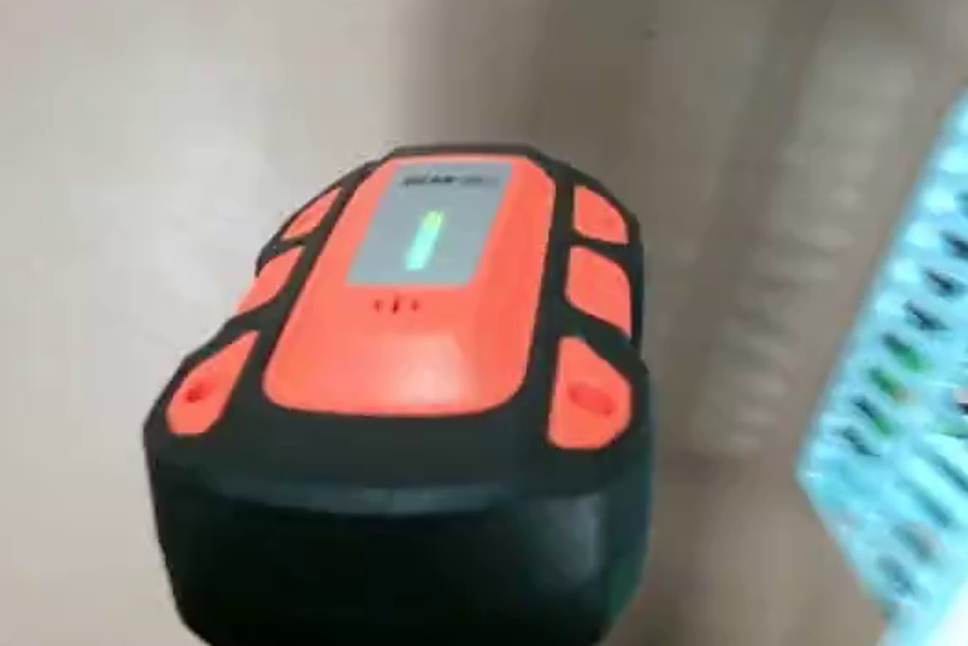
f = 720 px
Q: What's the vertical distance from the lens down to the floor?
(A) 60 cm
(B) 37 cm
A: (B) 37 cm
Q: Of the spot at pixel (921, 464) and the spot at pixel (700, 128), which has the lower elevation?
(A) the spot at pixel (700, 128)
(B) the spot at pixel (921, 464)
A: (A) the spot at pixel (700, 128)
